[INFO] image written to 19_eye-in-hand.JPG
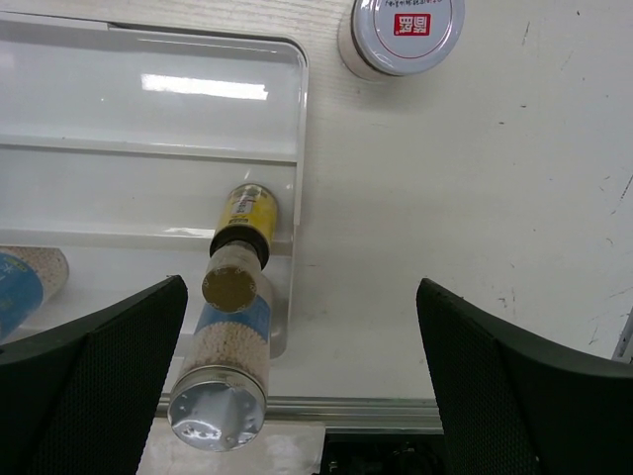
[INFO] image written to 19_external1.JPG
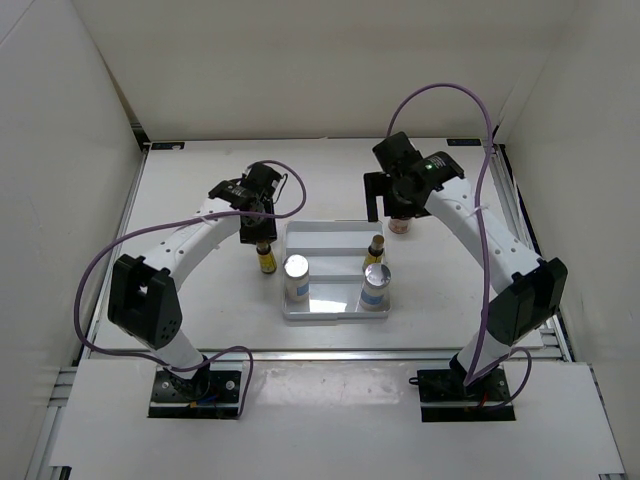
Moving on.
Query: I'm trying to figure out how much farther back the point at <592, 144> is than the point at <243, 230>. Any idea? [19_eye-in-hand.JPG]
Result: about 0.106 m
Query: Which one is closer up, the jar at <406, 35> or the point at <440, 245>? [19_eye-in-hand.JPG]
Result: the jar at <406, 35>
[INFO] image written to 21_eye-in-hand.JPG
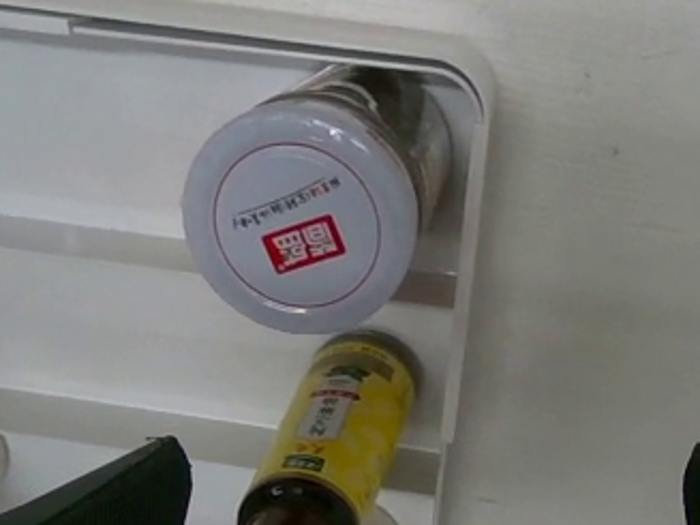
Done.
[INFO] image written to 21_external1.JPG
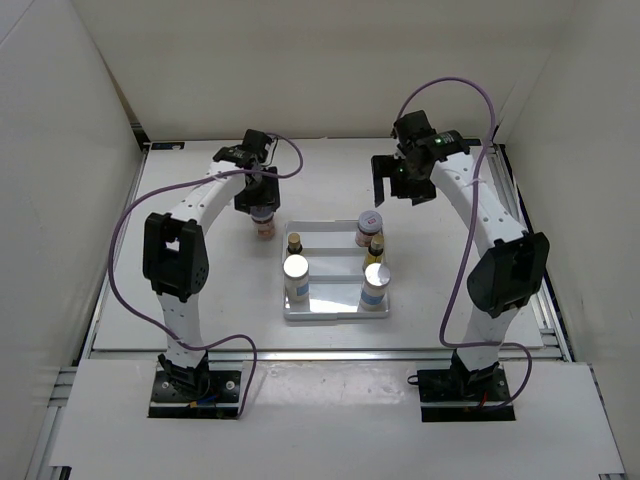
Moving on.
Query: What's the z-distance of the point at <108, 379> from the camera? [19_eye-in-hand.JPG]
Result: about 0.095 m
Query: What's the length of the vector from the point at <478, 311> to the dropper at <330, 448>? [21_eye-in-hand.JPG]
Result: about 0.097 m
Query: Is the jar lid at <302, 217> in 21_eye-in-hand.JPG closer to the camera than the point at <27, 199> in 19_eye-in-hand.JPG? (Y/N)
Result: Y
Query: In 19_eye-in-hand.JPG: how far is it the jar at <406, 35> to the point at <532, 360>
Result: about 0.202 m
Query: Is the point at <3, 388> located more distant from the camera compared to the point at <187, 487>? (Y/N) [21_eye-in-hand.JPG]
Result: Y
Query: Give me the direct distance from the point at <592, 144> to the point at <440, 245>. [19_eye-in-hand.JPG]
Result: about 0.160 m
